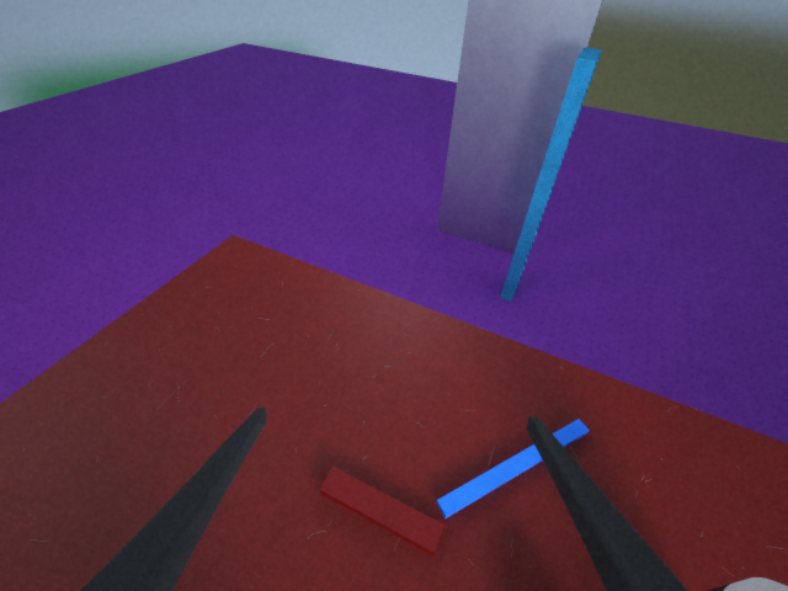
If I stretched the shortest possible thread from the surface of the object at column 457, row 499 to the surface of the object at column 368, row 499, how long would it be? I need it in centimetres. 1
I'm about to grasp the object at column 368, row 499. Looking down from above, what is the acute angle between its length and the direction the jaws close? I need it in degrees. 24
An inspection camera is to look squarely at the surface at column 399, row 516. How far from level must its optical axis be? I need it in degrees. 90
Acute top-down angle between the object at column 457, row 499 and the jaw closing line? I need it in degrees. 29
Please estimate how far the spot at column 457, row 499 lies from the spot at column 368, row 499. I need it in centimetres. 9
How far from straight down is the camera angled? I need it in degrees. 45
